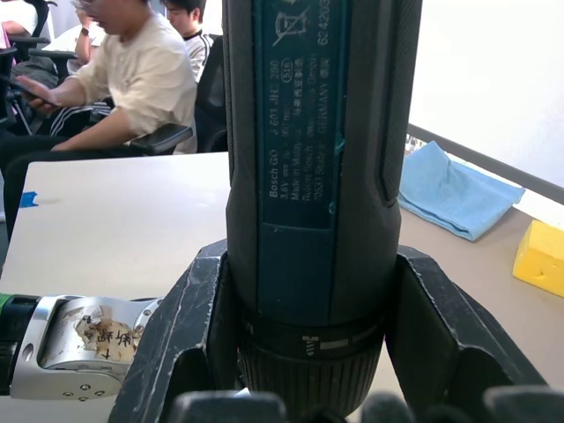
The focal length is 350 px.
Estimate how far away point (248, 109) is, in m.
0.061
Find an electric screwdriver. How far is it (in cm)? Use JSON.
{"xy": [318, 116], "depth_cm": 5.8}
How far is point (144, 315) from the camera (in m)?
0.222
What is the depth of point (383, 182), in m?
0.063
